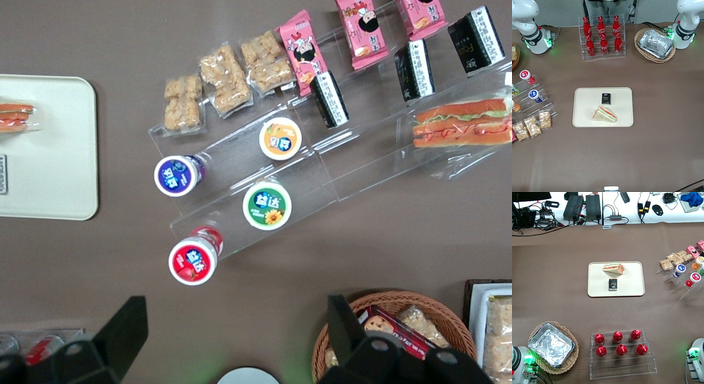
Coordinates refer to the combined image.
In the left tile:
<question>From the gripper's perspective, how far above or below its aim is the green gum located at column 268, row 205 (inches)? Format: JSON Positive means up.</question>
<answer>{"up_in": 0.6}</answer>
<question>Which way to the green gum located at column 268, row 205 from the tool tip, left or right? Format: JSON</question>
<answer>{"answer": "right"}</answer>
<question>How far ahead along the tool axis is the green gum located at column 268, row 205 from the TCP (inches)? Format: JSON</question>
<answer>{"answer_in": 7.7}</answer>
